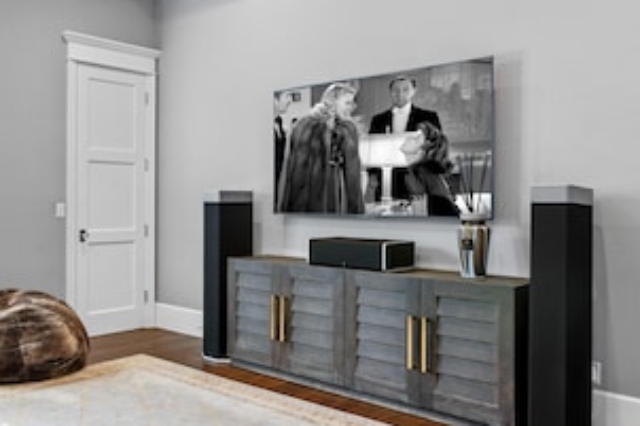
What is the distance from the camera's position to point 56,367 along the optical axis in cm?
419

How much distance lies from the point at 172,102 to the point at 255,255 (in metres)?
1.67

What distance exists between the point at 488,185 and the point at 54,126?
10.9 feet

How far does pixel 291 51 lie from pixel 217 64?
0.81 metres

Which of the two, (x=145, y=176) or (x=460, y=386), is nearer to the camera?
(x=460, y=386)

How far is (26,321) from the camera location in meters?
4.13

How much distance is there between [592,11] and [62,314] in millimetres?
3650

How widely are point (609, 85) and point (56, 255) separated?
4017mm

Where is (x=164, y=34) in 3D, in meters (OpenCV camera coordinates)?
(-1.46, -1.65, 6.06)

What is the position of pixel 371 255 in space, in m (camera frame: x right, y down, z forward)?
(0.29, 0.25, 4.27)

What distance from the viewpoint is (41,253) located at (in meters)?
5.13

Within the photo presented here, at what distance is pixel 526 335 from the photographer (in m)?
3.77

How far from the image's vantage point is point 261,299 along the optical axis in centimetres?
479

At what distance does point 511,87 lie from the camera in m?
4.15

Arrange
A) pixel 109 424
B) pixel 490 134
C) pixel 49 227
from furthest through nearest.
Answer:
1. pixel 49 227
2. pixel 490 134
3. pixel 109 424

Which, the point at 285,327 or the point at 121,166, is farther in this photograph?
the point at 121,166

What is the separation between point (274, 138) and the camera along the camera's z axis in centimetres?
520

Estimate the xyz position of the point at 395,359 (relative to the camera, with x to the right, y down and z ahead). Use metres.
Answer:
(0.41, 0.85, 4.13)

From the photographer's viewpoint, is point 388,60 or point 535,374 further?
point 388,60

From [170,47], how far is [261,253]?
2123 millimetres

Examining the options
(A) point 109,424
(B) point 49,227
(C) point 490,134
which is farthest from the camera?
(B) point 49,227

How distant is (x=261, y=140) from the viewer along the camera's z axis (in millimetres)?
5346

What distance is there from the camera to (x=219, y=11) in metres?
5.62
